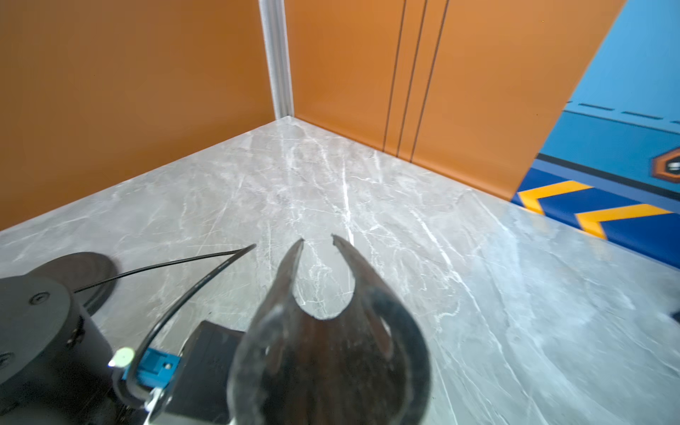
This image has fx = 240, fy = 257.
sideways move needed to align with the black disc @ column 79, row 269 in centimeters?

left 31.5 cm

How far ahead of the fingertips is the black disc @ column 79, row 269, measured along the gripper's pointing direction in centimeters?

roughly 16.6 cm

